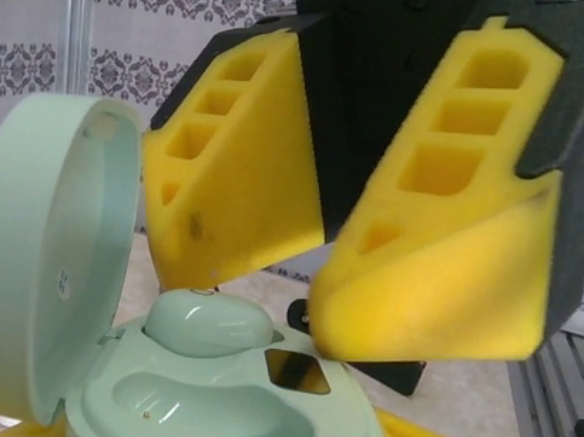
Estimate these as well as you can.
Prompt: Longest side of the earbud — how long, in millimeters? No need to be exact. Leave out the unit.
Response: 21

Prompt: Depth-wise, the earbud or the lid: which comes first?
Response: lid

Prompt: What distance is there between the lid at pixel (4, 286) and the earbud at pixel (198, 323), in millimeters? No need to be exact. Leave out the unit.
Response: 37

